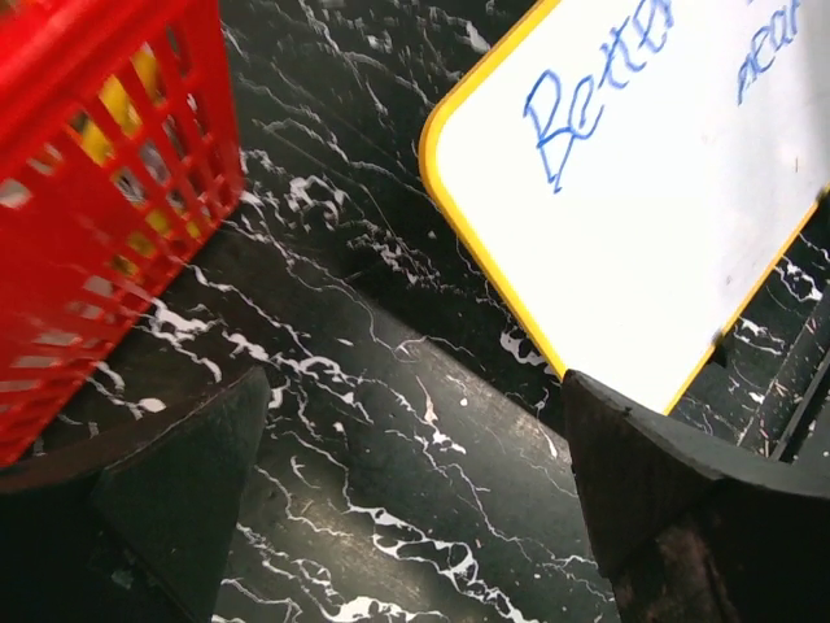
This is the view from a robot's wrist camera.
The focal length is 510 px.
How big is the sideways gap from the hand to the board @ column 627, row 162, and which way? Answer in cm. The left-right offset of the board @ column 627, row 162 with respect to the end effector is 11.1 cm right.
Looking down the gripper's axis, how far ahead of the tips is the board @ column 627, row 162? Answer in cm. Measured along the approach axis, the fingertips are short of the board @ column 627, row 162 by 15.0 cm.
